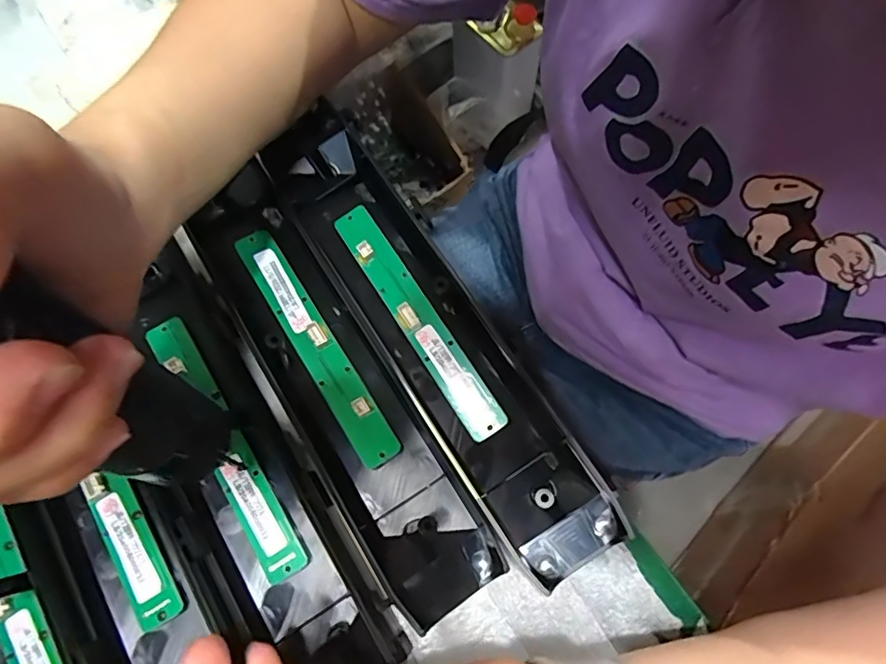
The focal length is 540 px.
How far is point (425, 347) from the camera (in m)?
0.266
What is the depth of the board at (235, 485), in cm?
25.3
